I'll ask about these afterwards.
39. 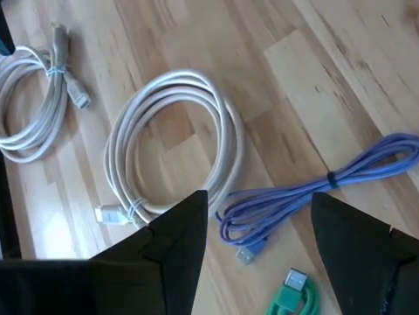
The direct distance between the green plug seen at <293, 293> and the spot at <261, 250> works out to 4.0 centimetres.
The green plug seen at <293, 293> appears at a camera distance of 19.2 centimetres.
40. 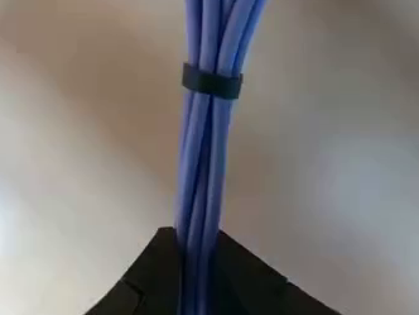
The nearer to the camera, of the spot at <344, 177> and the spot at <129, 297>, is the spot at <129, 297>.
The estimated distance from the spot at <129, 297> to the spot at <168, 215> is 5.4 centimetres.
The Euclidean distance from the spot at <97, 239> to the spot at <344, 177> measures 7.3 centimetres.
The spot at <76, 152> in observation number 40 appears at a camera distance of 11.4 centimetres.
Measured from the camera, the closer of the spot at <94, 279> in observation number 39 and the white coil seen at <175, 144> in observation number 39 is the spot at <94, 279> in observation number 39.
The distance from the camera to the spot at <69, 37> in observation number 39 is 38.4 centimetres.
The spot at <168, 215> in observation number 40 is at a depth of 12.0 centimetres.
